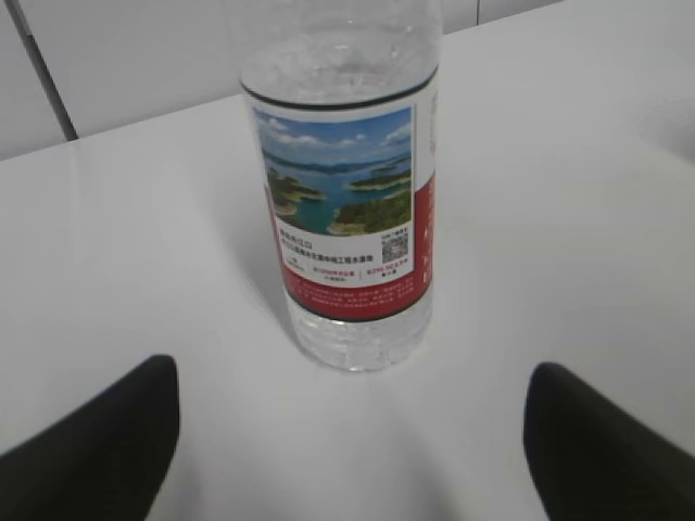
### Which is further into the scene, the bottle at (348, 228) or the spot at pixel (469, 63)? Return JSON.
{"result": "spot at pixel (469, 63)"}

